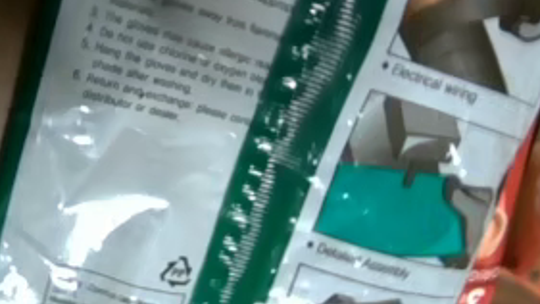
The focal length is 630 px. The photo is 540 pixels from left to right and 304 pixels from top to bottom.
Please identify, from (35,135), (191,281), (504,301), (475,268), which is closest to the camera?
(35,135)

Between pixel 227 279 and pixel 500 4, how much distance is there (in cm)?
9.3

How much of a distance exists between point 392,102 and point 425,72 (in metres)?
0.01

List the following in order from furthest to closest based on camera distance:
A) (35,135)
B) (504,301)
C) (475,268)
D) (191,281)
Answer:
(504,301) → (475,268) → (191,281) → (35,135)

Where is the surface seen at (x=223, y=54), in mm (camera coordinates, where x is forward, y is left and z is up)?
(141, 11, 22)

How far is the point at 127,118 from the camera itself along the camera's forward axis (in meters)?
0.14

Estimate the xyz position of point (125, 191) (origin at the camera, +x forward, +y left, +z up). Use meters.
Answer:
(0.143, 0.034, -0.009)

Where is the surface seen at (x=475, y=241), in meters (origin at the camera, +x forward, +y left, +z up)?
(0.177, -0.055, -0.024)

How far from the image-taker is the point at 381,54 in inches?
5.98

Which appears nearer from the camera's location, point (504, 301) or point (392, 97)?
point (392, 97)

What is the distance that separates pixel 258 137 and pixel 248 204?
0.02m

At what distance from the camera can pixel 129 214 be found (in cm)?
14.4

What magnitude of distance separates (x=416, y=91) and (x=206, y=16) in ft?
0.18

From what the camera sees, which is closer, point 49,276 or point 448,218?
point 49,276

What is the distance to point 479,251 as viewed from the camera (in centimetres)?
18.1

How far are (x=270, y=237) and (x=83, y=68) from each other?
0.06 meters

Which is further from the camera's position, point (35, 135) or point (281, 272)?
point (281, 272)

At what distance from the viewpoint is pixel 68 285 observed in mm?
144

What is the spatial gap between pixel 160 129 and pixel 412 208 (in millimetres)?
69

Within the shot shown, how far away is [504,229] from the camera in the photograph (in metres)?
0.19

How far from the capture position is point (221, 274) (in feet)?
0.51

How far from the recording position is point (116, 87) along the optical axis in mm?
135

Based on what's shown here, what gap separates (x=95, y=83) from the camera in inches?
5.25
